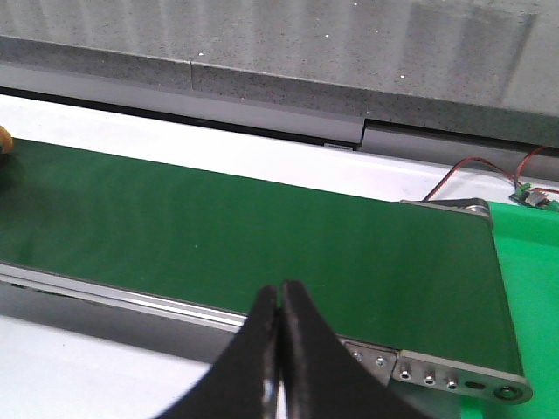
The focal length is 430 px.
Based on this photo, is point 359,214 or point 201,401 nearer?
point 201,401

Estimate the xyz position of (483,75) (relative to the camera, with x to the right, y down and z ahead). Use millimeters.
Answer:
(268, -161, 563)

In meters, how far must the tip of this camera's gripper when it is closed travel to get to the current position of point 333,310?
0.19

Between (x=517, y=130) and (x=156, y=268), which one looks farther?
(x=517, y=130)

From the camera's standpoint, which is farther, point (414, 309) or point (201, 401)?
point (414, 309)

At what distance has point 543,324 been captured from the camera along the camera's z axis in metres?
0.37

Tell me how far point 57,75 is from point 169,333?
1.513ft

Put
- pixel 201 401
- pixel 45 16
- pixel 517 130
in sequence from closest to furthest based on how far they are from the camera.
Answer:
pixel 201 401, pixel 517 130, pixel 45 16

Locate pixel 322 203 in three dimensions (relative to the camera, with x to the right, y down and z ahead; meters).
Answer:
(0.041, 0.004, 0.383)

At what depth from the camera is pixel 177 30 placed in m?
0.63

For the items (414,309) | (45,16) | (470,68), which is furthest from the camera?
(45,16)

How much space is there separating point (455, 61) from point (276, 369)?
612mm

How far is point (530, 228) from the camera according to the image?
44.5cm

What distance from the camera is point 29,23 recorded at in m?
0.63

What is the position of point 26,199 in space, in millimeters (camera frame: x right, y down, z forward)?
(-211, 0, 367)

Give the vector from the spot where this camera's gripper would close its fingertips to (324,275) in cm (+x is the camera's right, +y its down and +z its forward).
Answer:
(3.3, 2.5, 20.4)

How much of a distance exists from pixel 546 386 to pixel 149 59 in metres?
0.54

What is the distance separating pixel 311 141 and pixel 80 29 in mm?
366

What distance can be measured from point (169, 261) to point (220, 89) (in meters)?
0.30

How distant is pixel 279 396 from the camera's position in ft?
0.29

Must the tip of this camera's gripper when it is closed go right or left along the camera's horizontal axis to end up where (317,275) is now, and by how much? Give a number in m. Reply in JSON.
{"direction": "right", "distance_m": 0.027}

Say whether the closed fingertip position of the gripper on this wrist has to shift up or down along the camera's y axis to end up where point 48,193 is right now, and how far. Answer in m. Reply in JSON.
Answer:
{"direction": "up", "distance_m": 0.037}

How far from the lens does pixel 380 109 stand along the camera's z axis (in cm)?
52.4

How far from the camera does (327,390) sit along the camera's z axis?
0.219 feet

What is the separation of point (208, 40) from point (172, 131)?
13.9cm

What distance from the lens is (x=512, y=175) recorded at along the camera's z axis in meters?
0.54

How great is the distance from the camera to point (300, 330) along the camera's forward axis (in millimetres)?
87
